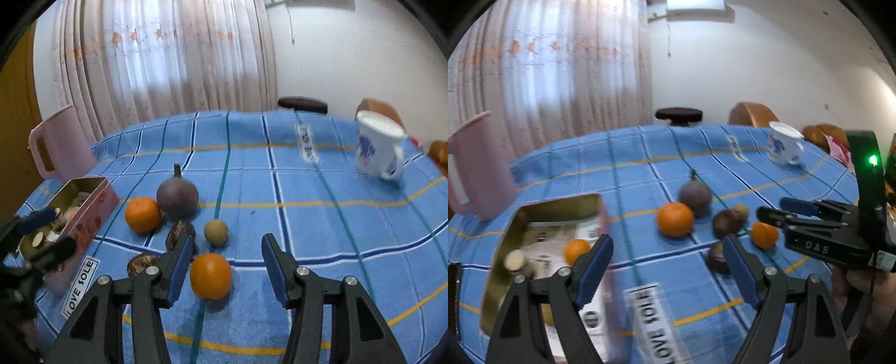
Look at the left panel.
What's the distance between the small greenish-brown fruit at (x=215, y=232) and the tray at (x=93, y=207)? Answer in centimeters. Answer in JSON.
Answer: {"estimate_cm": 18.4}
hey which is further back, the small greenish-brown fruit at (x=215, y=232) or the small orange at (x=211, y=276)
Answer in JSON.
Answer: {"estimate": "small greenish-brown fruit"}
How far apart are the small orange at (x=211, y=276) and the purple fruit at (x=177, y=197) in real space, point to point? Answer in centimeters. Answer in JSON.
Answer: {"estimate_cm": 9.8}
So which is further, the purple fruit at (x=177, y=197) or pixel (x=156, y=55)? Answer in JSON.
Answer: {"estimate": "pixel (x=156, y=55)"}
